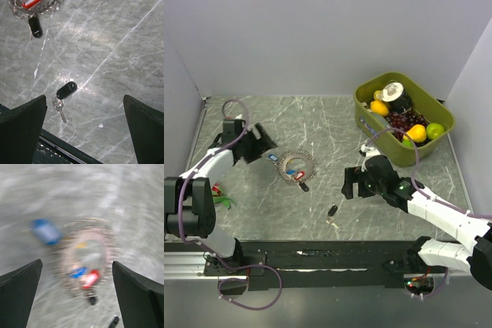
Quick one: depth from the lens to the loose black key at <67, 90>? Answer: The depth of the loose black key at <67, 90> is 26.9 centimeters.
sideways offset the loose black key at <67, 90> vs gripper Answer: Measured left/right from the fingertips, the loose black key at <67, 90> sits 4.0 centimeters left.
